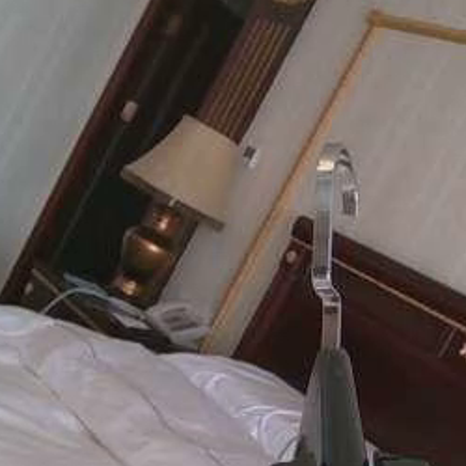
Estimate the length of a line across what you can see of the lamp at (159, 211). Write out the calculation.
Physical size ≈ 61.7 cm
Opposite edges: (119, 257), (226, 136)
Size in pixels = √((226 − 119)² + (257 − 136)²) = 162 px
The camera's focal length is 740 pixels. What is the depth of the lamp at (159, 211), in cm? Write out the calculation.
Distance from the camera = focal length × physical size / size in pixels = 740 × 61.7 / 162 = 281.8 cm
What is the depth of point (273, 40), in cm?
307.4
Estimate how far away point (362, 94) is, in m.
2.702
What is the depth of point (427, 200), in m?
2.399
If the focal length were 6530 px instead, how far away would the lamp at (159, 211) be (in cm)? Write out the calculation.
Distance from the camera = focal length × physical size / size in pixels = 6530 × 61.7 / 162 = 2487.0 cm
